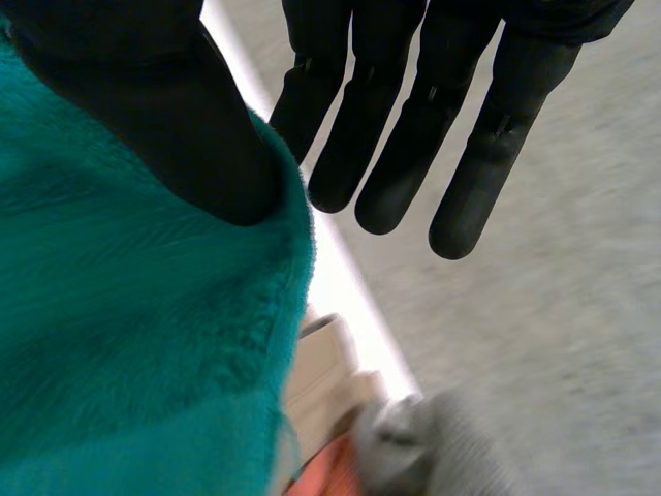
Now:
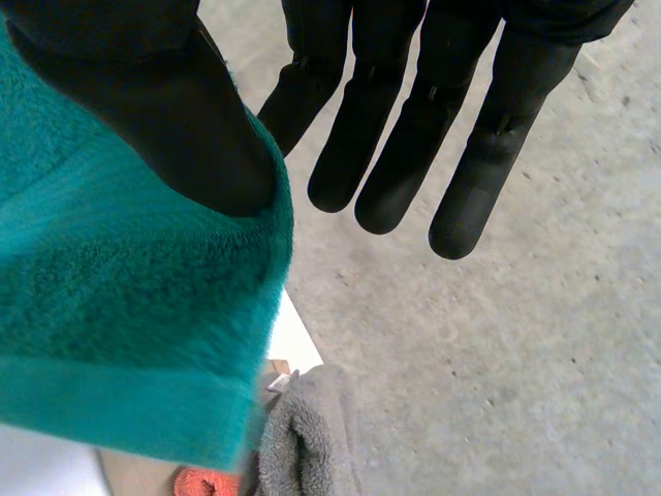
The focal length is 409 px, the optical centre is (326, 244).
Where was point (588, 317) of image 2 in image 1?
out of view
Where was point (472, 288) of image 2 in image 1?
[609, 286]
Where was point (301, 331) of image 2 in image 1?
[381, 332]
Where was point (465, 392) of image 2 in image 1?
[591, 414]
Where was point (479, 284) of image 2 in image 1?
[620, 281]
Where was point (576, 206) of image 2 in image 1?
out of view
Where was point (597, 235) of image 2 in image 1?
out of view
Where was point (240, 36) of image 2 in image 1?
out of view
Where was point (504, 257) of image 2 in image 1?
[660, 247]
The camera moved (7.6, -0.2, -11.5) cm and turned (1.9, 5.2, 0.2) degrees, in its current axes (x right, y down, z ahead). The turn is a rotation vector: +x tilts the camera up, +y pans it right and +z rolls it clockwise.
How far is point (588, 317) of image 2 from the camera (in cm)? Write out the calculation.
In image 1: out of view, so can't triangulate
Depth ≈ 59.9 cm
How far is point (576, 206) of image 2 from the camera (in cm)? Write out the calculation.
In image 1: out of view, so can't triangulate
Depth ≈ 57.9 cm
